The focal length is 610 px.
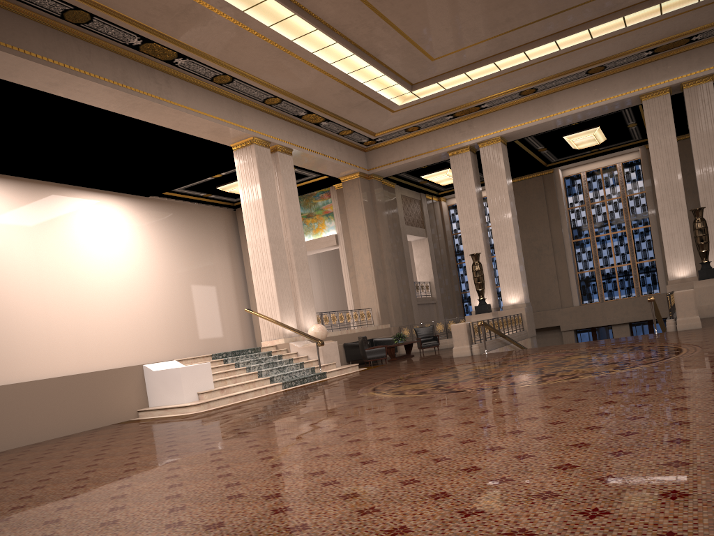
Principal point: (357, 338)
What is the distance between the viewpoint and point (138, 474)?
542cm

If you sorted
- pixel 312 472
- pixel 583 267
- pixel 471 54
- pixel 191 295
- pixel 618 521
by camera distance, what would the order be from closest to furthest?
pixel 618 521 < pixel 312 472 < pixel 471 54 < pixel 191 295 < pixel 583 267

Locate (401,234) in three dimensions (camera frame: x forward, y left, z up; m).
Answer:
(23.36, -1.68, 3.97)

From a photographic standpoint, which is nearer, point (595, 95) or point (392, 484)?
point (392, 484)

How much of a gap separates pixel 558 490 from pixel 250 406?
7.68m

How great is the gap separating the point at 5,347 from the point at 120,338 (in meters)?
3.48

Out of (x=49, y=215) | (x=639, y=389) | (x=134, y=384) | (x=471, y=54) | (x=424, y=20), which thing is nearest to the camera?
(x=639, y=389)

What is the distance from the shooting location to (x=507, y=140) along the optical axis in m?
19.8

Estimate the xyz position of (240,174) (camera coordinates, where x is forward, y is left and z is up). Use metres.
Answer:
(16.17, 3.06, 4.33)

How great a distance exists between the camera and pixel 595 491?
300cm

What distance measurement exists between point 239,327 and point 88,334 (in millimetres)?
6559

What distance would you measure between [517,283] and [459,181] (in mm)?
3821

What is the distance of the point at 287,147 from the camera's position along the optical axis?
56.2ft

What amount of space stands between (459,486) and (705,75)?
1747 centimetres

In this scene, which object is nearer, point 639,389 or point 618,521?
point 618,521

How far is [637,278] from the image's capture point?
24.4 metres

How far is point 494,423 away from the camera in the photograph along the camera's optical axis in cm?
523

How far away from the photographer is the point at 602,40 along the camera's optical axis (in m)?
15.5

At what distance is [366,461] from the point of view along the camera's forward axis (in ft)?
14.8

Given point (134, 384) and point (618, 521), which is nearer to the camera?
point (618, 521)

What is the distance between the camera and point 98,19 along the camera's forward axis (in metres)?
11.1

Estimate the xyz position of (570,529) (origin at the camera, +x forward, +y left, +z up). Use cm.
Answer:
(255, -88, -79)

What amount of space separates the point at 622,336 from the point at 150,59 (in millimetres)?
19382
